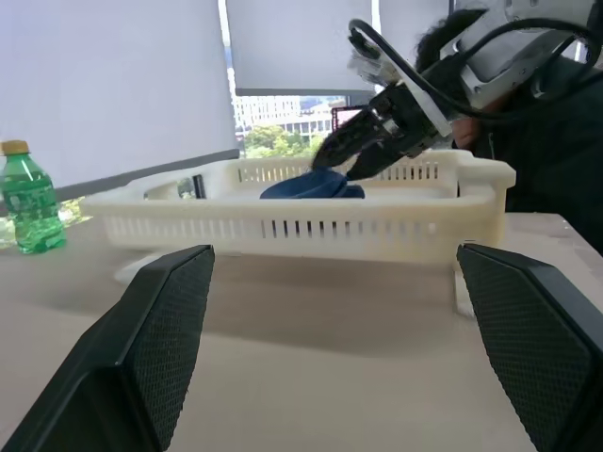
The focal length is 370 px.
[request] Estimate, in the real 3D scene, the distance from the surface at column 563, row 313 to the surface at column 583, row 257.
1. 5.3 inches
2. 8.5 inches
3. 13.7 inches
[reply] 3
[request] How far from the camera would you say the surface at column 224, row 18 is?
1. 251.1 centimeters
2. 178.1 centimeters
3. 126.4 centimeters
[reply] 3
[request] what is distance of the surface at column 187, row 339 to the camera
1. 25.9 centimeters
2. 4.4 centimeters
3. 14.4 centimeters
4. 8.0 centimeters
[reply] 4
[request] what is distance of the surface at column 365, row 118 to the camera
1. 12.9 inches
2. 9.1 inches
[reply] 1
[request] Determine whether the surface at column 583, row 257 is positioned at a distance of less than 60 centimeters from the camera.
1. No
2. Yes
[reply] 2
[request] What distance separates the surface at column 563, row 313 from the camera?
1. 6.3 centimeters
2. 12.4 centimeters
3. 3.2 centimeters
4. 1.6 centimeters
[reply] 1
